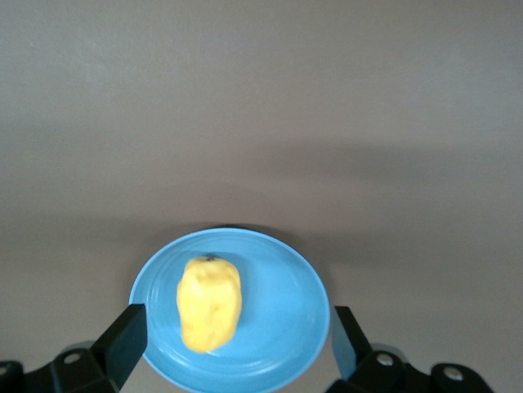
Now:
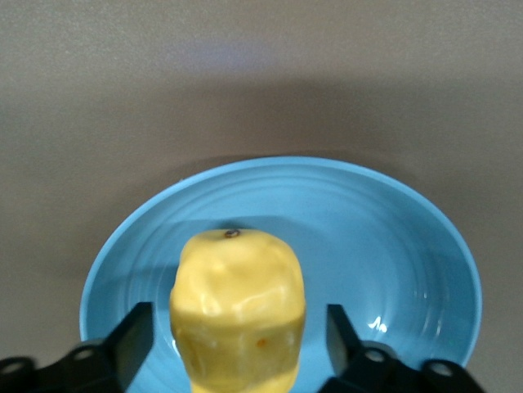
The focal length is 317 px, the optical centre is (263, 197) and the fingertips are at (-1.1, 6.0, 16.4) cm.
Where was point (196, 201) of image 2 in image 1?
[195, 242]
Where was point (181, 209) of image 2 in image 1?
[188, 244]
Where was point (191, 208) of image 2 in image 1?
[192, 245]
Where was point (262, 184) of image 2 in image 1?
[227, 237]
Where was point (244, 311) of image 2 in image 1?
[211, 293]
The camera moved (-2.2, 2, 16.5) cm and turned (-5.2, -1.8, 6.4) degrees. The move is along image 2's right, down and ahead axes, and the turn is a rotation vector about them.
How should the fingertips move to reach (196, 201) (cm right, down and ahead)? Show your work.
In image 1: (195, 242)
Lens distortion: small
Corrected for the turn = (195, 242) rotated by (5.2, 1.8, -6.4) degrees = (210, 219)
Disparity in y = 219 − 201 = 18 px
Pixels from centre = 219 − 197 = 22 px
Depth = (focal length × move down − pixels from centre × move ahead) / disparity = (317 × 2 − 22 × 16.5) / 18 = (634 − 363) / 18 = 271 / 18 = 15.1 cm
Right of the camera = (x − centre x) × depth / focal length = (196 − 263) × 15.1 / 317 = -3.2 cm
Down from the camera = (y − centre y) × depth / focal length = (201 − 197) × 15.1 / 317 = 0.2 cm
Offset = (right, down, depth) − fingertips = (-3.2, 0.2, 15.1) − (-1.1, 6.0, 16.4) = (-2.1, -5.8, -1.3) cm
Between the fingers? no
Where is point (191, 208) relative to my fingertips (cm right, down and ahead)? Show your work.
In image 1: (192, 245)
Lens distortion: small
Corrected for the turn = (192, 245) rotated by (5.2, 1.8, -6.4) degrees = (207, 223)
Disparity in x = 207 − 191 = 16 px
Pixels from centre = 207 − 263 = -56 px
Depth = (focal length × move right − pixels from centre × move ahead) / disparity = (317 × (-2.2) − (-56) × 16.5) / 16 = (-697.4 − (-924)) / 16 = 226.6 / 16 = 14.2 cm
Right of the camera = (x − centre x) × depth / focal length = (191 − 263) × 14.2 / 317 = -3.2 cm
Down from the camera = (y − centre y) × depth / focal length = (208 − 197) × 14.2 / 317 = 0.5 cm
Offset = (right, down, depth) − fingertips = (-3.2, 0.5, 14.2) − (-1.1, 6.0, 16.4) = (-2.1, -5.5, -2.2) cm
Between the fingers? no
